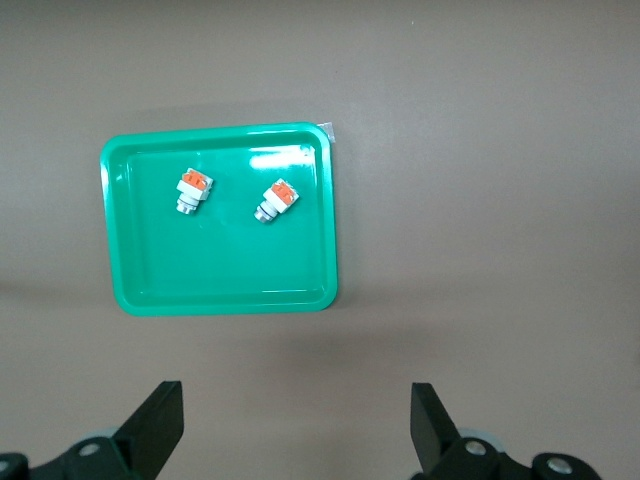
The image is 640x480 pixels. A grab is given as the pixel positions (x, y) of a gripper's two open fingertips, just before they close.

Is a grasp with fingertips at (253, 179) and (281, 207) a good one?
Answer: No

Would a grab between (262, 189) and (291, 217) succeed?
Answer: Yes

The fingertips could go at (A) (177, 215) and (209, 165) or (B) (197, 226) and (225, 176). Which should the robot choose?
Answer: A

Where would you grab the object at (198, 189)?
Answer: [[174, 182], [217, 206]]

